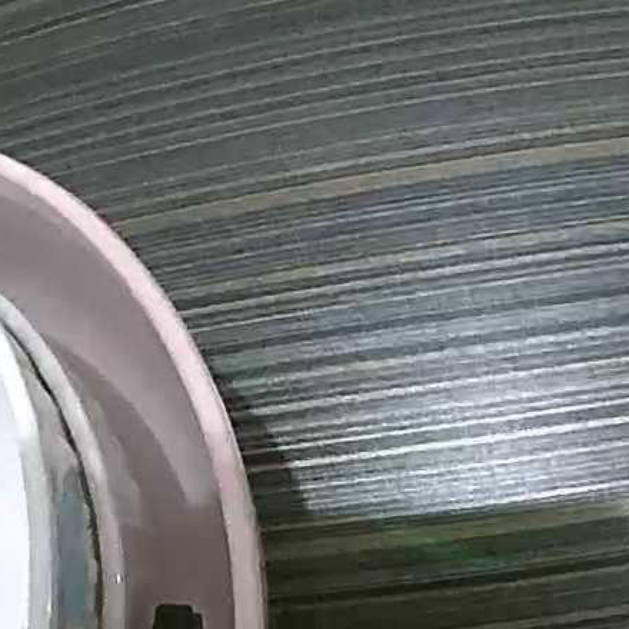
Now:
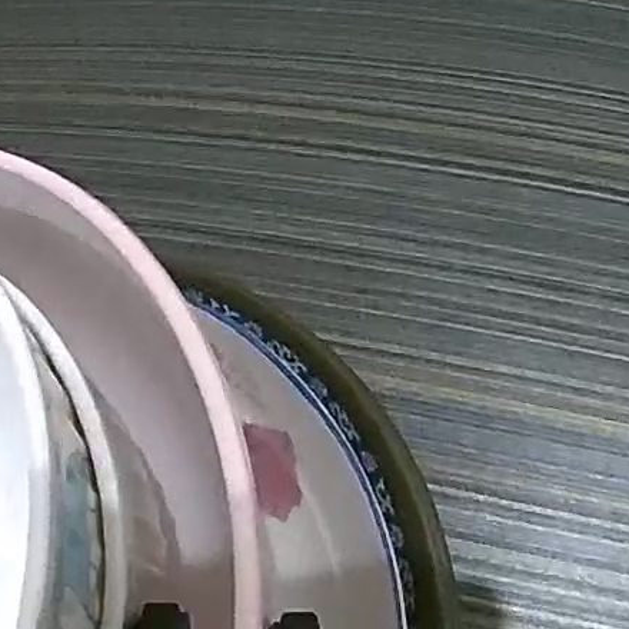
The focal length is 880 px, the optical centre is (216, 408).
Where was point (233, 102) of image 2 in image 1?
out of view
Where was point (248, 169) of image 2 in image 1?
out of view
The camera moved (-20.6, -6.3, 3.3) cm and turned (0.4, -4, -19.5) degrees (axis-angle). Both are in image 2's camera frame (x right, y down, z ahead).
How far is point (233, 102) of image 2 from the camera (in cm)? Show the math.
In image 1: out of view, so can't triangulate
Depth by eye ≈ 24.2 cm
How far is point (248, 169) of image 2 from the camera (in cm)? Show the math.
In image 1: out of view, so can't triangulate
Depth by eye ≈ 23.4 cm
